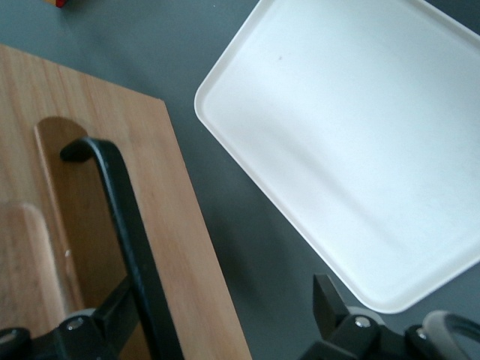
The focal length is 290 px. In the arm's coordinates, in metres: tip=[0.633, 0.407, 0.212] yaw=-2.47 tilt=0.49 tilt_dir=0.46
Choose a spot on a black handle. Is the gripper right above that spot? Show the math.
Black handle: pixel (124, 226)
Where the gripper would land: (320, 217)
Offset right in the image ≈ -0.026 m
Offset up in the image ≈ 0.035 m (measured in the arm's xy plane; from this camera angle, the point appears below the landing spot)
Image right, in the arm's axes = (cos(yaw), sin(yaw)) = (cos(-2.47), sin(-2.47)) = (-0.783, -0.622)
Image up, in the arm's axes = (-sin(yaw), cos(yaw)) = (0.622, -0.783)
Move = offset right · image right + offset up · image up = -0.026 · (-0.783, -0.622) + 0.035 · (0.622, -0.783) = (0.042, -0.011) m
Target = tip + move = (0.633, 0.407) + (0.042, -0.011) = (0.675, 0.396) m
Distance to move = √(0.042² + (-0.011)²) = 0.043 m
Lined up (within 0.02 m)? 0.043 ≥ 0.02, so no
